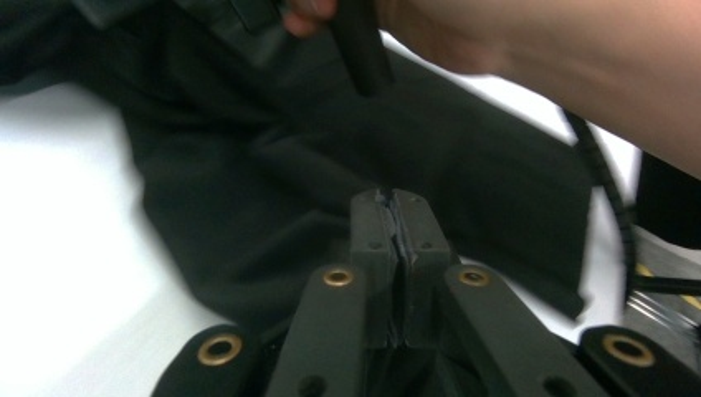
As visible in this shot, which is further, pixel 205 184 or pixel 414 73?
pixel 414 73

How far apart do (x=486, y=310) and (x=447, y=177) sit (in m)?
0.21

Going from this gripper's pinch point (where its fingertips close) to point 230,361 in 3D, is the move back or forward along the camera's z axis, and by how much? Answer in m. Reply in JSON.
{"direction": "back", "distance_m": 0.058}

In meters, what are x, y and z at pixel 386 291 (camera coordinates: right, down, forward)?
(0.008, 0.021, 0.080)

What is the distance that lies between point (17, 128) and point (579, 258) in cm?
34.7

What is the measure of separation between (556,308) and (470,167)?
113 millimetres

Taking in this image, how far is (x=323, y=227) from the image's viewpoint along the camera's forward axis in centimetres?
20.1

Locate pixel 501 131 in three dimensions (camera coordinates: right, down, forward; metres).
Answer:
(0.134, -0.060, 0.317)

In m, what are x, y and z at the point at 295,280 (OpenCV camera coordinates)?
(-0.028, 0.041, 0.180)

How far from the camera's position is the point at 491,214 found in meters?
0.25

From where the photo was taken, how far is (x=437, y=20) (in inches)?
6.07

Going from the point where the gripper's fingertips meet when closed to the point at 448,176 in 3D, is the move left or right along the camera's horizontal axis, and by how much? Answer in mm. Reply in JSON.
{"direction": "right", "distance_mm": 62}

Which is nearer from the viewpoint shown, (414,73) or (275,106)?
(275,106)

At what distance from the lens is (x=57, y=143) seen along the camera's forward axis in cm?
19.0

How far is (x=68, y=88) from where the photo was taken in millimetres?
216

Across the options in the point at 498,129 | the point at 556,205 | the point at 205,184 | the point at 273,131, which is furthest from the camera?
the point at 498,129

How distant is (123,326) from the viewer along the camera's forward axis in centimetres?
14.6

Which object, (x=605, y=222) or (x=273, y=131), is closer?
(x=273, y=131)

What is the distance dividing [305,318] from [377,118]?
0.24m

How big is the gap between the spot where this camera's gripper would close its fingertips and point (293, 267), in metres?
0.09

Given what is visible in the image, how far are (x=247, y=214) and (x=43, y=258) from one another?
89 millimetres

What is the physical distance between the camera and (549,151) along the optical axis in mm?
312

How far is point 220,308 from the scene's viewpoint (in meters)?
0.16

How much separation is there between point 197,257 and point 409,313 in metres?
0.13

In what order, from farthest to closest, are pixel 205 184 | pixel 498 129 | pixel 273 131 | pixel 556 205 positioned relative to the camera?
pixel 498 129 → pixel 556 205 → pixel 273 131 → pixel 205 184

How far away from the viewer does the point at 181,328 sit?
0.15 meters

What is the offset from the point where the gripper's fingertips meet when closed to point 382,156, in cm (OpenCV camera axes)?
(1.3, -3.8, 14.3)
